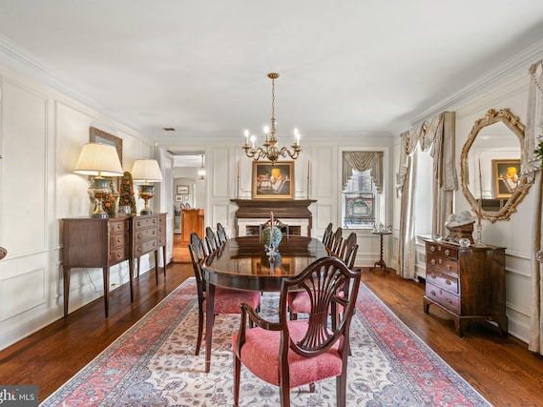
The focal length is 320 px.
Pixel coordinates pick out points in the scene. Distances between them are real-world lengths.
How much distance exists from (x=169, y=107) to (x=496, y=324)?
4486mm

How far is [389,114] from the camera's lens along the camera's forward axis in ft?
15.1

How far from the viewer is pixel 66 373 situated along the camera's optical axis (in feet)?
7.44

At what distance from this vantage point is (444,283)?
3179 mm

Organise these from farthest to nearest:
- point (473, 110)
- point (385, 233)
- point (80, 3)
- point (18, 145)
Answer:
point (385, 233) > point (473, 110) > point (18, 145) > point (80, 3)

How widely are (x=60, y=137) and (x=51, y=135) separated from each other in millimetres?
159

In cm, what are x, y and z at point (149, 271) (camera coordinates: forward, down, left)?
(551, 115, 207)

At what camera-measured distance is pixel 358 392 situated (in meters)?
2.04

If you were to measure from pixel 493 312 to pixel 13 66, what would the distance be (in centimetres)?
475

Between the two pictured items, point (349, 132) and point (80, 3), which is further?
point (349, 132)

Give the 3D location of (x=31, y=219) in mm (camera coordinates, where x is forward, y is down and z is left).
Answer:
(3016, 150, 2211)

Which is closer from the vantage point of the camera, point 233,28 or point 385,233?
point 233,28

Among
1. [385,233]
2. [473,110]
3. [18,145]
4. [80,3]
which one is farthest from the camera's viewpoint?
[385,233]

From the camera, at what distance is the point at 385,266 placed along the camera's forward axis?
5.43 metres

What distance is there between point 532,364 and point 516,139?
1.87 meters

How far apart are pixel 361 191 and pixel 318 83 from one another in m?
3.03

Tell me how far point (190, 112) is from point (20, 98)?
2076mm

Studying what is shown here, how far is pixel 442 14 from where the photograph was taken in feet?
6.97

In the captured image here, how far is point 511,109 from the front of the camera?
9.61 feet

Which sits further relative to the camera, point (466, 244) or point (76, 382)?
point (466, 244)

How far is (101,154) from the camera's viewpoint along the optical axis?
11.5 feet

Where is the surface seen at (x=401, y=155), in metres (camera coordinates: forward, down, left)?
(5.27, -0.79, -2.15)

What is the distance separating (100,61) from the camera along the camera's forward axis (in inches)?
115
